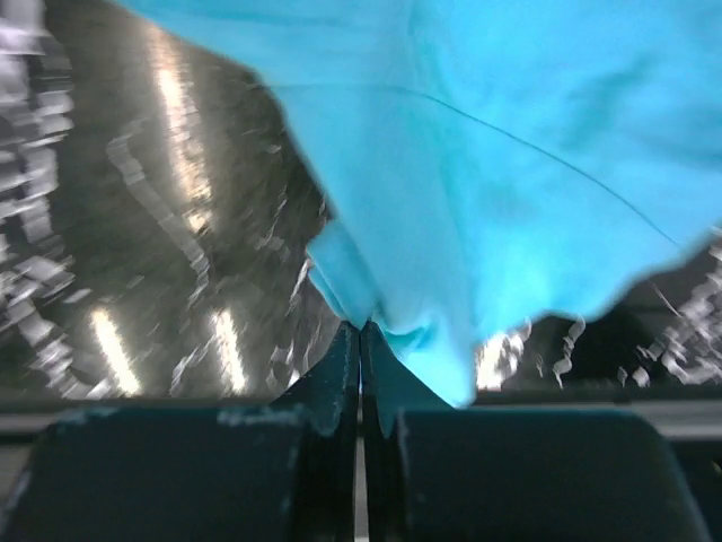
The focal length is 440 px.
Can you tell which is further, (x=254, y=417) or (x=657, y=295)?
(x=657, y=295)

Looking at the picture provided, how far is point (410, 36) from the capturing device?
14.4 centimetres

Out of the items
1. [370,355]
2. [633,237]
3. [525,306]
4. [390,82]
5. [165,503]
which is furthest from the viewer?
[525,306]

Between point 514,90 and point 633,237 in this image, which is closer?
point 514,90

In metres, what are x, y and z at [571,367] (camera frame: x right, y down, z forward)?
(0.113, 0.050, 0.241)

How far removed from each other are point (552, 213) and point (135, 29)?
163 mm

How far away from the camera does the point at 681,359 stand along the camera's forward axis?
9.55 inches

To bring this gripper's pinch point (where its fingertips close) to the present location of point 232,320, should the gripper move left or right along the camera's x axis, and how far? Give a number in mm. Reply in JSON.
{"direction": "left", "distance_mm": 61}

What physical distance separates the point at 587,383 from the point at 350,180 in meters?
0.184

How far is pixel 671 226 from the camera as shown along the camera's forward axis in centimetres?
18.3

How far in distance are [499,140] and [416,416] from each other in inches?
6.02

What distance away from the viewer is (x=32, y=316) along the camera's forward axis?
20.1 centimetres

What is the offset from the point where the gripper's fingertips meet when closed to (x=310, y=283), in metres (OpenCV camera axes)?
(-0.023, -0.016, 0.050)

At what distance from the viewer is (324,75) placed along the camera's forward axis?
0.148m

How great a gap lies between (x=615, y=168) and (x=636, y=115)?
2.0cm

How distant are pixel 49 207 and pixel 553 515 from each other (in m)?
0.202

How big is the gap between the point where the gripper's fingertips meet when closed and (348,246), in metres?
0.040

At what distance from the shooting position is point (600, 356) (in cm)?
23.7

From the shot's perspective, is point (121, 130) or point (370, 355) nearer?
point (370, 355)

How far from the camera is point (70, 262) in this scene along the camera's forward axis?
0.610 ft

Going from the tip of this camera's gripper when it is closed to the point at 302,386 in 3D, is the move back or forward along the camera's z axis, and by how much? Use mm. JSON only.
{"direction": "back", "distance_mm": 58}

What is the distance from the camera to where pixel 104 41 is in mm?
140

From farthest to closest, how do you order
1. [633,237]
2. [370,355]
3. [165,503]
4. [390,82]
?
[633,237] > [390,82] > [370,355] > [165,503]

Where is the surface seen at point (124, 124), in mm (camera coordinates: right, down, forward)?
(-85, -54, 155)

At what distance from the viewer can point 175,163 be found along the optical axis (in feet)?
0.539

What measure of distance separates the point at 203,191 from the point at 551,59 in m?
0.135

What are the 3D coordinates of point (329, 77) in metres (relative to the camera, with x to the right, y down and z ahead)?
(-0.012, -0.067, 0.149)
